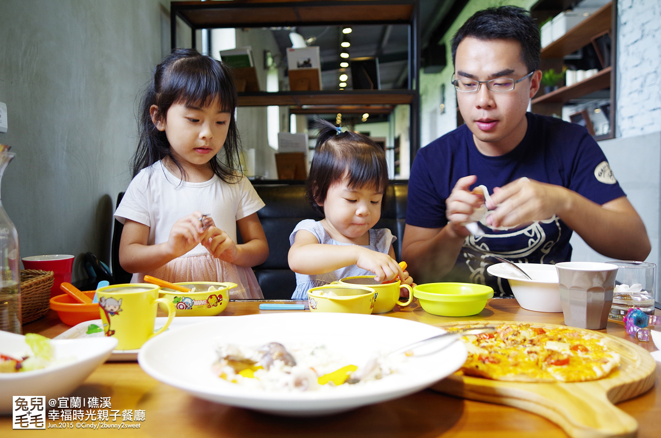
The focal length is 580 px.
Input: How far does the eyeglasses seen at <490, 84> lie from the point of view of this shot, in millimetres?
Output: Approx. 1108 millimetres
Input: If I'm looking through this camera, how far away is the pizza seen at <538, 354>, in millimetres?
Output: Approx. 583 millimetres
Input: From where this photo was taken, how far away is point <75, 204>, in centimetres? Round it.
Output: Approx. 144 centimetres
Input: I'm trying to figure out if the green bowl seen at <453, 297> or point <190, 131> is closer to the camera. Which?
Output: The green bowl seen at <453, 297>
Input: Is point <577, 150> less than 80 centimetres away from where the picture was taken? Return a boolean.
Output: False
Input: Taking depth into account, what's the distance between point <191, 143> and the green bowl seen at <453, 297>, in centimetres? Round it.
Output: Approx. 62 centimetres
